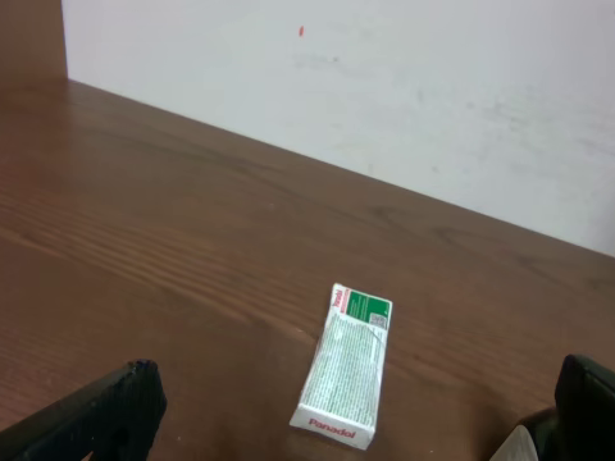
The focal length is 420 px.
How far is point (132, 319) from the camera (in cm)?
30.0
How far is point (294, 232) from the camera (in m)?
0.448
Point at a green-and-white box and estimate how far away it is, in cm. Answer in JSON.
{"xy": [347, 365], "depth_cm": 27.4}
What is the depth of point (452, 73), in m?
0.530
